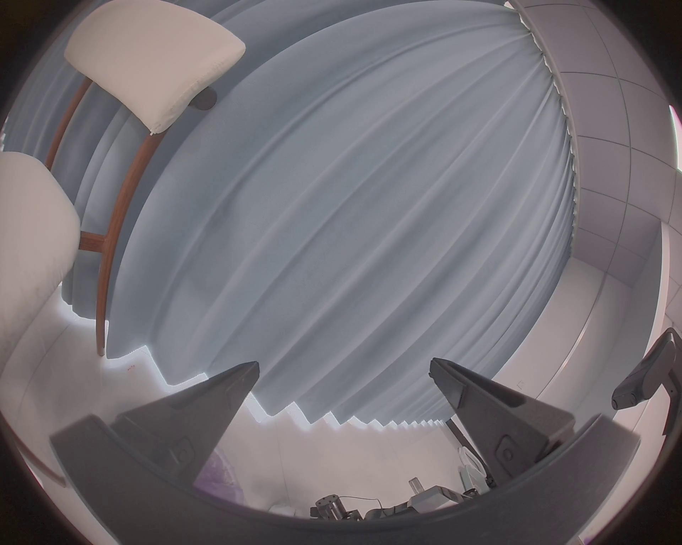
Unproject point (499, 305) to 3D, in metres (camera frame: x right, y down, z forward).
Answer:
(0.882, 0.182, 0.818)

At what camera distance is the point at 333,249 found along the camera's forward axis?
426 millimetres

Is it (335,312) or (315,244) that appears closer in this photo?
(315,244)

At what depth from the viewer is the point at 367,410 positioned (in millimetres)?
816

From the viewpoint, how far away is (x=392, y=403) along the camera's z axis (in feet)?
2.841

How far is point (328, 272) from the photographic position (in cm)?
42.4

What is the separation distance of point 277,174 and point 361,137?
17.0 centimetres

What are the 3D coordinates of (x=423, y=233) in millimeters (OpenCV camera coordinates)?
(231, -111, 484)

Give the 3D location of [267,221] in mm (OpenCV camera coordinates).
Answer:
(-139, -96, 325)

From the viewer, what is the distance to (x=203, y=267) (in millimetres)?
352

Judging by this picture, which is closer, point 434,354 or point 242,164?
point 242,164

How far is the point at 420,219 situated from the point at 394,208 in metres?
0.140

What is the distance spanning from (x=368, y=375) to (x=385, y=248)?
1.561 ft

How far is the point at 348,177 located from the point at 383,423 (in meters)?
1.329

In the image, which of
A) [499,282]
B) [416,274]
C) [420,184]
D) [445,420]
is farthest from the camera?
[445,420]

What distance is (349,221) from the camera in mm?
421

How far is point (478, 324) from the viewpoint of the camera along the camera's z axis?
0.797 meters

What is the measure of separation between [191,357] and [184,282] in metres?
0.193

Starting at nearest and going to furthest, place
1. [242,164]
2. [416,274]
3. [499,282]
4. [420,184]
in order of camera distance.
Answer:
[242,164] < [420,184] < [416,274] < [499,282]

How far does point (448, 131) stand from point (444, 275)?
0.445 m

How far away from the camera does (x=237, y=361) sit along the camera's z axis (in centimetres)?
46.6

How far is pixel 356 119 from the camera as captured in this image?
292mm
